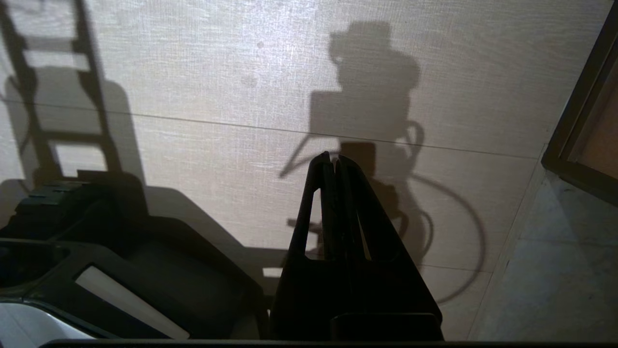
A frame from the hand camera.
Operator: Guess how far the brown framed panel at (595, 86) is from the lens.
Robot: That's 37.8 centimetres.
